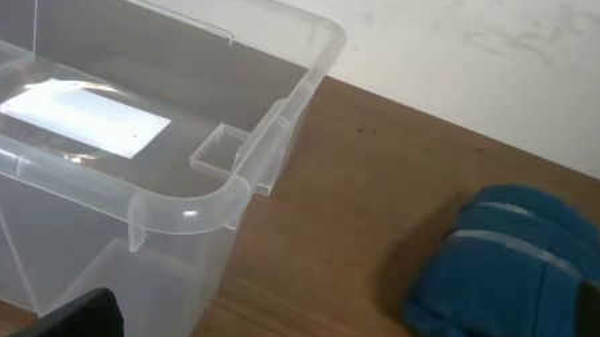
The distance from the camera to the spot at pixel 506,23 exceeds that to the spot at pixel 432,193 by 78 mm.
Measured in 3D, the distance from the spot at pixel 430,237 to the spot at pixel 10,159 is 328 mm.
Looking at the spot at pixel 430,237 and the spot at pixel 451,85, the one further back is the spot at pixel 451,85.
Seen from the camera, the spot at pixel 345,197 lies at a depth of 410 mm.
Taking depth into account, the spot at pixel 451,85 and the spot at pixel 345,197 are 282 mm apart.
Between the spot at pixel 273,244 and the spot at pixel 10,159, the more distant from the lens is the spot at pixel 273,244.
